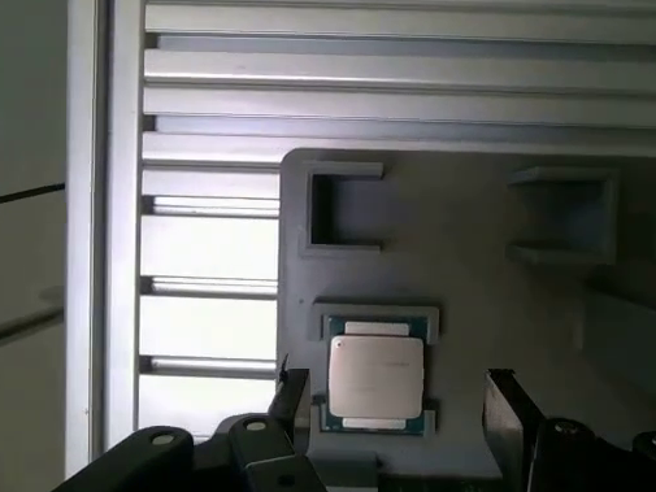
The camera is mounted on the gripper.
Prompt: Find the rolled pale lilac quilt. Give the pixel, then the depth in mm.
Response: No rolled pale lilac quilt in this image.

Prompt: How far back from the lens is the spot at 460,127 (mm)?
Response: About 241 millimetres.

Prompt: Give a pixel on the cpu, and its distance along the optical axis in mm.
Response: 377,377, 231 millimetres

